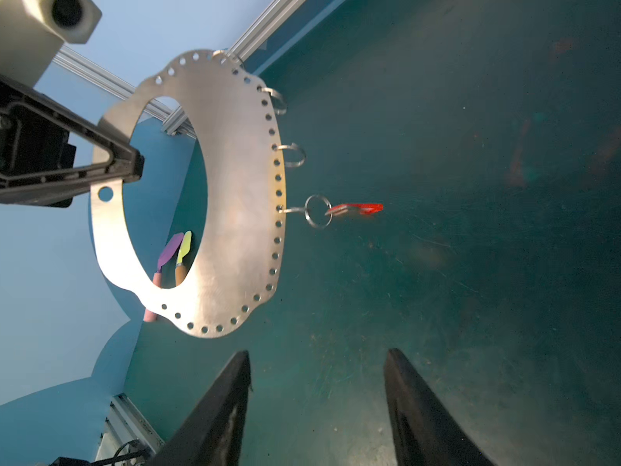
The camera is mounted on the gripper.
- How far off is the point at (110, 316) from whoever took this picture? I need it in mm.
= 685
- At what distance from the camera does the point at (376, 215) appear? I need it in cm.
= 28.0
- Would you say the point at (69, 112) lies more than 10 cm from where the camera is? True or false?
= True
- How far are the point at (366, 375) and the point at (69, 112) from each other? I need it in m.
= 0.283
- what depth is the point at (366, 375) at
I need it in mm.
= 244
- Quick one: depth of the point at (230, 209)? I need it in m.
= 0.169
